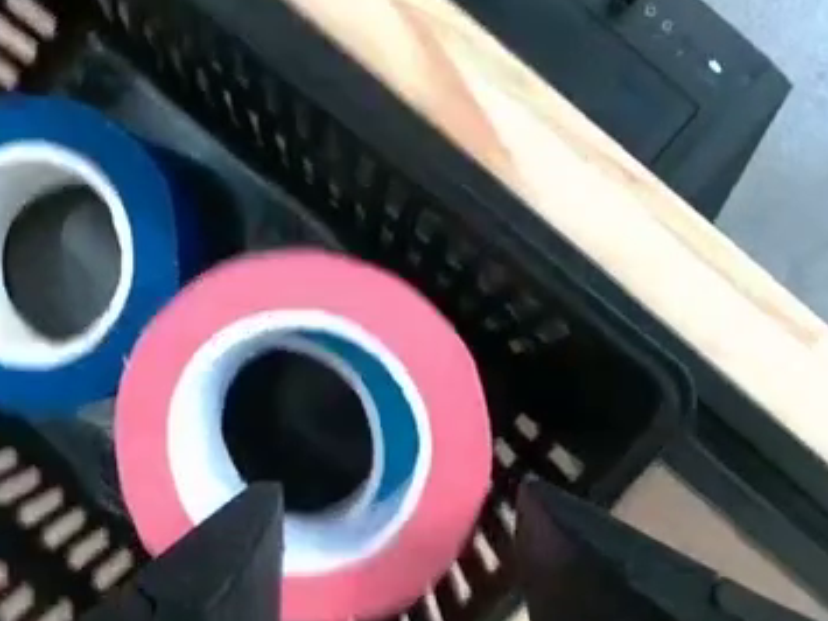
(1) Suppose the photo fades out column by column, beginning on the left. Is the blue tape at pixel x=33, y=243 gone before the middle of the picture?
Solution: yes
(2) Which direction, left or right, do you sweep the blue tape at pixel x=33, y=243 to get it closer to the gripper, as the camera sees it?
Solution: right
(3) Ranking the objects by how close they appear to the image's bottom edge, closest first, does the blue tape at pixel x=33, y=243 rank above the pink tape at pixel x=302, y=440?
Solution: no
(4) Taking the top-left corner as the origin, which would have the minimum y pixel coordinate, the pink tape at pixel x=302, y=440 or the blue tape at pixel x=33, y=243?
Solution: the blue tape
